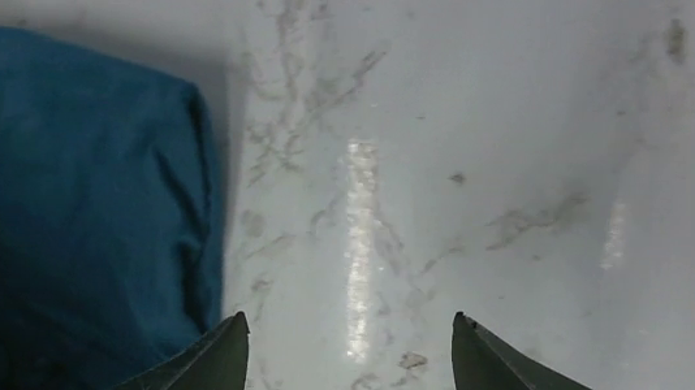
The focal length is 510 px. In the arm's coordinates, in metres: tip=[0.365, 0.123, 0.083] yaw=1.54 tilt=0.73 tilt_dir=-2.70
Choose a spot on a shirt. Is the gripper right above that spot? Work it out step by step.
Shirt: at (60, 206)
Going straight down, the gripper lands at: (413, 272)
Error right in the image ≈ -0.183 m
Error up in the image ≈ 0.021 m
Image right, in the arm's axes = (cos(yaw), sin(yaw)) = (cos(1.54), sin(1.54)) = (0.031, 1.000)
Image up, in the arm's axes = (-sin(yaw), cos(yaw)) = (-1.000, 0.031)
Move = error right × image right + error up × image up = -0.183 × (0.031, 1.000) + 0.021 × (-1.000, 0.031) = (-0.027, -0.182) m
New position = tip + move = (0.365, 0.123) + (-0.027, -0.182) = (0.338, -0.059) m
Distance to move = √((-0.027)² + (-0.182)²) = 0.184 m
Lined up (within 0.02 m)? 0.184 ≥ 0.02, so no
